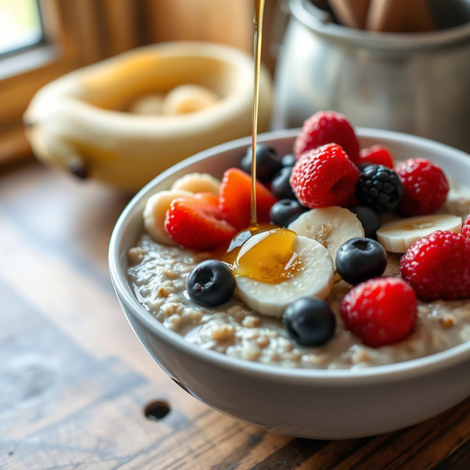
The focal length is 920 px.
> Which of the two, the blackberry at (379,188) or the red raspberry at (380,311), is further from the camera?
A) the red raspberry
B) the blackberry
B
> Which of the two, the sliced strawberry at (198,221) or the blueberry at (310,321), is further from the camera?
A) the sliced strawberry
B) the blueberry
A
> Does a 1 centimeter opening suffice to grasp the sliced strawberry at (198,221) across its width?
A) No
B) Yes
A
> What would you say the width of the red raspberry at (380,311) is in cm?
2.3 centimeters
> i wonder if the banana slice at (293,286) is wider than 5.5 centimeters
A) Yes
B) No
B
> Do you know how wide the blackberry at (379,188) is?
A) 1.7 centimeters
B) 3.4 centimeters
C) 6.9 centimeters
A
> From this photo, how wide is the blueberry at (310,321) in cm?
1.7 centimeters
